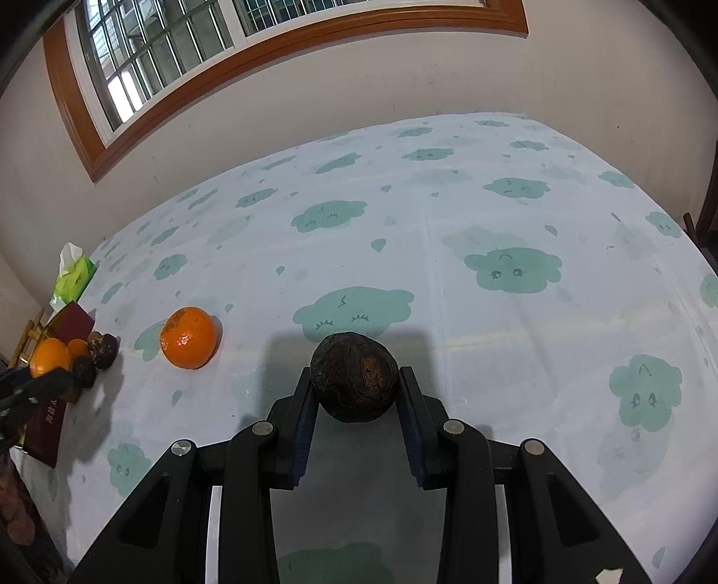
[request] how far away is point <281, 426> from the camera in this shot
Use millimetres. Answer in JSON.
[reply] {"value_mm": 80}
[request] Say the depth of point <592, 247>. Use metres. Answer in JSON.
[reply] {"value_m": 0.146}
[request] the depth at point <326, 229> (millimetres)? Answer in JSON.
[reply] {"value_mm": 230}
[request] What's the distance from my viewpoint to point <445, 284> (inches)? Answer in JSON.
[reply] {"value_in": 6.3}
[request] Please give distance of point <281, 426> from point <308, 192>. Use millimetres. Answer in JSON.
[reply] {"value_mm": 273}
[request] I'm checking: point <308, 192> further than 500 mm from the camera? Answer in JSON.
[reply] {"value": false}
